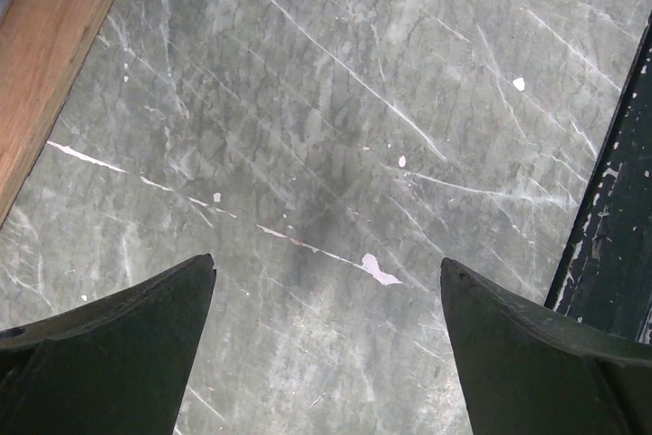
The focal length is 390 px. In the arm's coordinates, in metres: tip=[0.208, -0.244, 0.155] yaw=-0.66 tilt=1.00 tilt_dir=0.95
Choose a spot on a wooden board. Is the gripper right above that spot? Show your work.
Wooden board: at (21, 62)
Spot straight below the gripper: (343, 265)
Error right in the picture ≈ -0.251 m
Error up in the picture ≈ 0.152 m
Picture right, in the arm's axes = (cos(yaw), sin(yaw)) = (cos(-0.66), sin(-0.66)) = (0.790, -0.613)
Picture up, in the arm's axes = (-sin(yaw), cos(yaw)) = (0.613, 0.790)
Move = error right × picture right + error up × picture up = -0.251 × (0.790, -0.613) + 0.152 × (0.613, 0.790) = (-0.105, 0.274) m
New position = tip + move = (0.208, -0.244) + (-0.105, 0.274) = (0.103, 0.030) m
Distance to move = √((-0.105)² + 0.274²) = 0.293 m
Lined up (within 0.02 m)? 0.293 ≥ 0.02, so no
